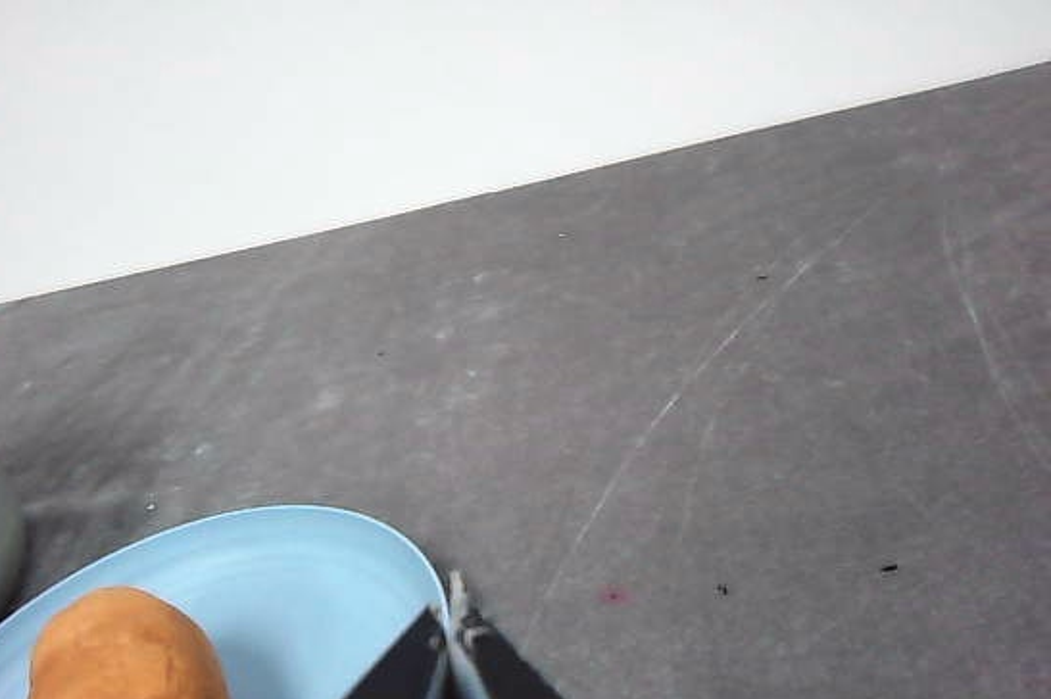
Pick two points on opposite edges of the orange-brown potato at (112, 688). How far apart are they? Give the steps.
Real span ≈ 5.5 cm
Opposite edges: (31, 690), (225, 686)
Apparent span = √((225 − 31)² + (690 − 686)²) = 194 px
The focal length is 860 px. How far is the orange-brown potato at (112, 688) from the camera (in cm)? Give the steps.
Depth = focal length × real span ÷ apparent span = 860 × 5.5 ÷ 194 = 24.4 cm
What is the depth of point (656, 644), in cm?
28.4
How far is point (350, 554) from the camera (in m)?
0.34
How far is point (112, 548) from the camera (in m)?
0.42
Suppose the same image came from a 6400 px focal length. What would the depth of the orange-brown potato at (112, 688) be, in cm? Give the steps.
Depth = focal length × real span ÷ apparent span = 6400 × 5.5 ÷ 194 = 181.4 cm
